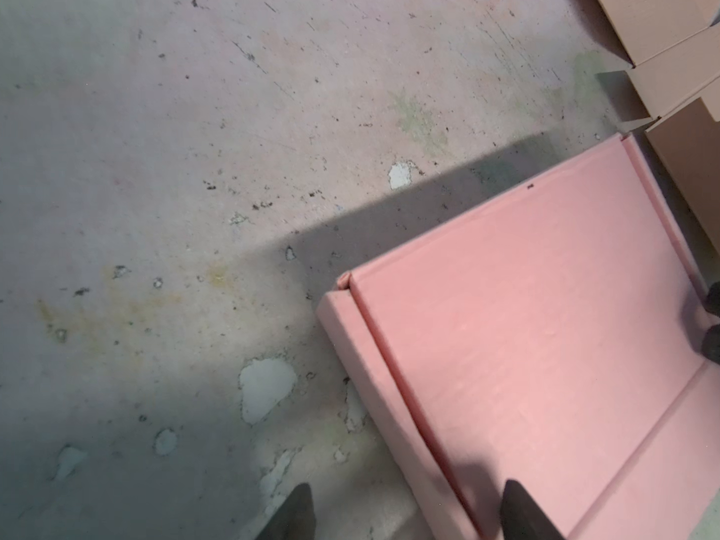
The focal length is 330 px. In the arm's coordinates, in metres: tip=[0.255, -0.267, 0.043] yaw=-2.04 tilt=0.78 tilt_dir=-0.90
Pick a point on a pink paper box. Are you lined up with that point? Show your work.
Pink paper box: at (517, 333)
Where the gripper would land if lowered straight down: (363, 470)
Offset right in the picture ~ 0.038 m
Offset up in the picture ~ 0.044 m
Picture right, in the arm's axes = (cos(yaw), sin(yaw)) = (cos(-2.04), sin(-2.04)) = (-0.452, -0.892)
Picture up, in the arm's axes = (-sin(yaw), cos(yaw)) = (0.892, -0.452)
Move = offset right * picture right + offset up * picture up = 0.038 * (-0.452, -0.892) + 0.044 * (0.892, -0.452) = (0.022, -0.054) m
Goal = tip + move = (0.255, -0.267) + (0.022, -0.054) = (0.277, -0.321) m
Length of the move = sqrt(0.022**2 + (-0.054)**2) = 0.058 m
Lined up (within 0.02 m)? 0.058 >= 0.02, so no
